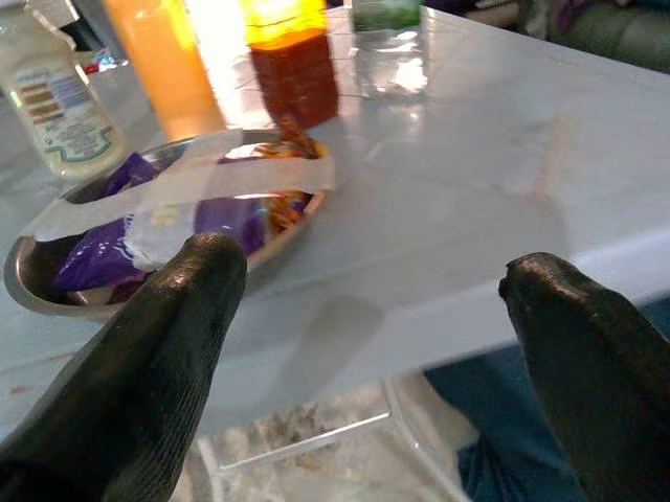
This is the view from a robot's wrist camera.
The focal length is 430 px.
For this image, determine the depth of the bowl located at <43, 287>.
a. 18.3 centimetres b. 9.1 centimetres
a
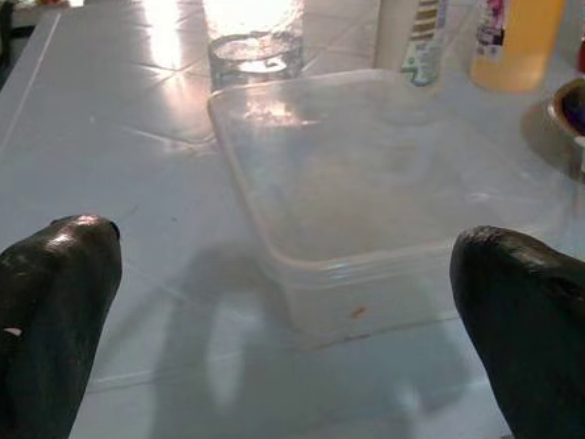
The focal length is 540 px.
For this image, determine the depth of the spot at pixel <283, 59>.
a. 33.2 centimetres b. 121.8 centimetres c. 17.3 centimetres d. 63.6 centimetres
a
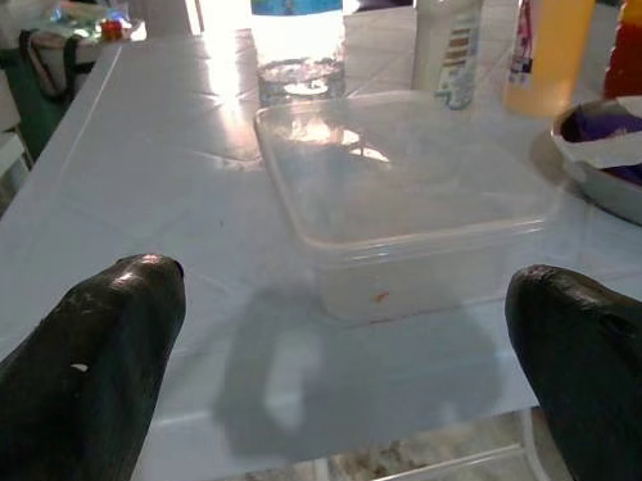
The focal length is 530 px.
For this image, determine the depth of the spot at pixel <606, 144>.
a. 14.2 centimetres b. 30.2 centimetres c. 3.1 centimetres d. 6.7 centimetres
b
